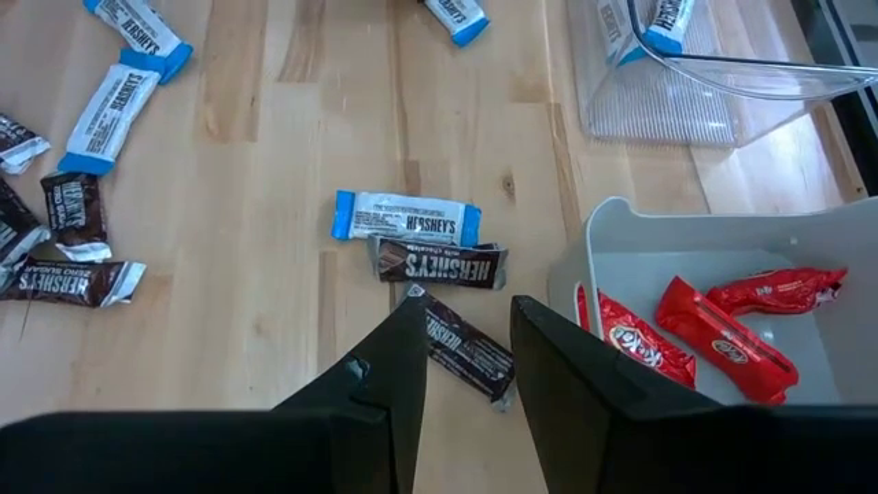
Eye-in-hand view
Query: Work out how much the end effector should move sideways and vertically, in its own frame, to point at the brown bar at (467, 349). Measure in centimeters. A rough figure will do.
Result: right 1, down 9
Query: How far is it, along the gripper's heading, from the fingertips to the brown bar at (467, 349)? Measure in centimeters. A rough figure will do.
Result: 13
